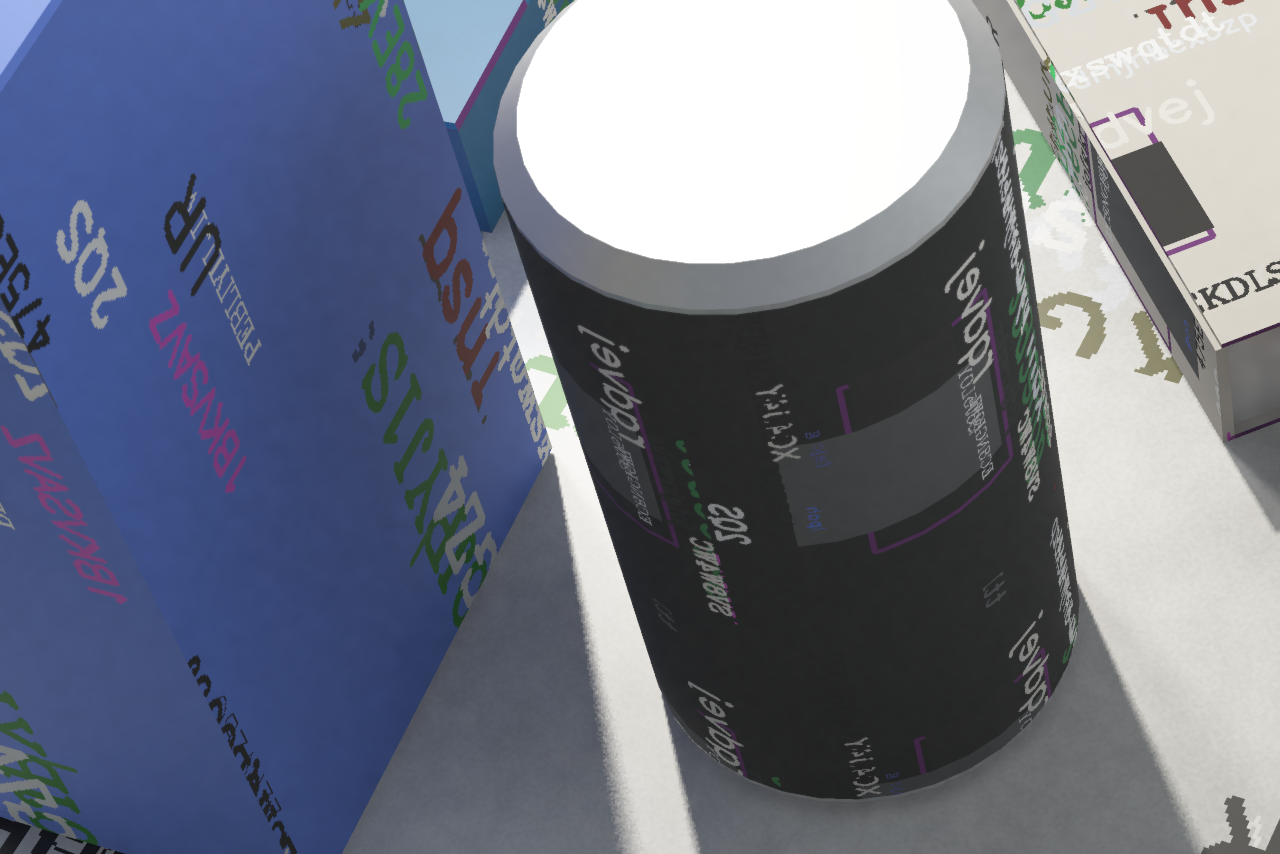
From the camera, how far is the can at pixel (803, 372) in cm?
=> 42.2 centimetres
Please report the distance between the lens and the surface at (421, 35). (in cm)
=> 58.2 centimetres
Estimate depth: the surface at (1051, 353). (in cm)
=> 55.0 centimetres
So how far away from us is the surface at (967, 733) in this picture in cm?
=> 49.2 centimetres
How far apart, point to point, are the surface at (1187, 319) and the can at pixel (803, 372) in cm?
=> 12.3 centimetres
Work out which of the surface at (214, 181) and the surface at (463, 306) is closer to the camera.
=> The surface at (214, 181)
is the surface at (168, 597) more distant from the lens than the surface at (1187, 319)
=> No
